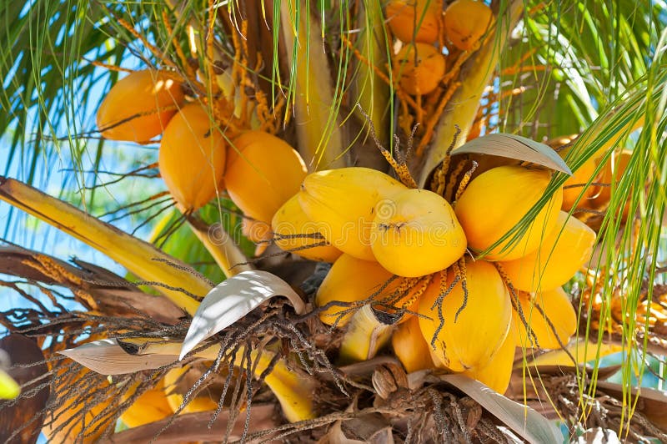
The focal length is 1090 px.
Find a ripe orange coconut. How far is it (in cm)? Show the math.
Pixel: (507, 210)
Endpoints: (465, 233), (561, 188)
Size in pixels = sqrt((561 - 465)^2 + (233 - 188)^2) = 106 px
Real size: about 19.2 cm
Depth = focal length * real size / size in pixels = 1090 * 19.2 / 106 = 197.4 cm
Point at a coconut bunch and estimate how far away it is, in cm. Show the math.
Pixel: (439, 265)
Endpoints: (274, 235), (567, 295)
Size in pixels = sqrt((567 - 274)^2 + (295 - 235)^2) = 299 px
Real size: about 56.2 cm
Depth = focal length * real size / size in pixels = 1090 * 56.2 / 299 = 204.9 cm
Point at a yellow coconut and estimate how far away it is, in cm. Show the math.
Pixel: (470, 320)
Endpoints: (448, 368), (487, 262)
Size in pixels = sqrt((487 - 448)^2 + (368 - 262)^2) = 113 px
Real size: about 21.0 cm
Depth = focal length * real size / size in pixels = 1090 * 21.0 / 113 = 202.6 cm
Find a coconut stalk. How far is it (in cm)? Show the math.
Pixel: (220, 247)
Endpoints: (190, 216), (243, 270)
Size in pixels = sqrt((243 - 190)^2 + (270 - 216)^2) = 76 px
Real size: about 17.9 cm
Depth = focal length * real size / size in pixels = 1090 * 17.9 / 76 = 256.7 cm
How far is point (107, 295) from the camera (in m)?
2.488
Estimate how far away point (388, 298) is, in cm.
207.5
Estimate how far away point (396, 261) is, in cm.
195.4
